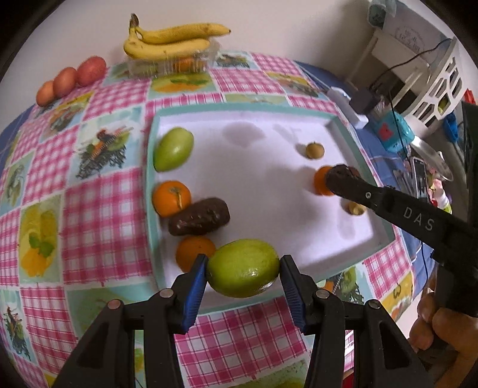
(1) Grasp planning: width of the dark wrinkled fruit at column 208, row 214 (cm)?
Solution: Somewhere near 2.7 centimeters.
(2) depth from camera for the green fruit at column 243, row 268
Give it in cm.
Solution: Somewhere near 9.7 centimeters.
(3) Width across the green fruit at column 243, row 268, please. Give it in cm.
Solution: I'd say 4.3 centimeters.
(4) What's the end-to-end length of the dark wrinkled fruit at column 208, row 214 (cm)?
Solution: It's 5.3 centimeters long.
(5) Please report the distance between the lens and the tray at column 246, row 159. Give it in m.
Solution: That's 0.214 meters.
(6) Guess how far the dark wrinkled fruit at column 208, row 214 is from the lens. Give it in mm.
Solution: Somewhere near 149 millimeters.
